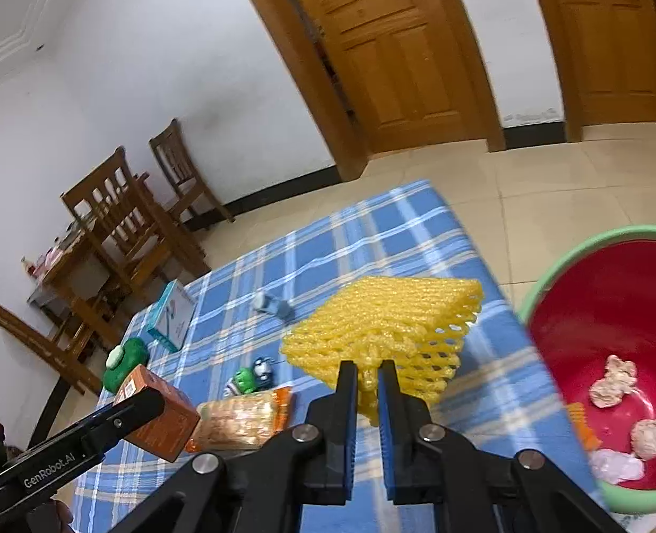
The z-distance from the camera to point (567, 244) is 86.3 cm.
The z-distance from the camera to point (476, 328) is 20.9 cm.
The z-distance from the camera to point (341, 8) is 146.9 cm.
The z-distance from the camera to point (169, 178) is 230.7 cm.
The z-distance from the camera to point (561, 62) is 102.8 cm.
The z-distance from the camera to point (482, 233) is 110.1 cm.
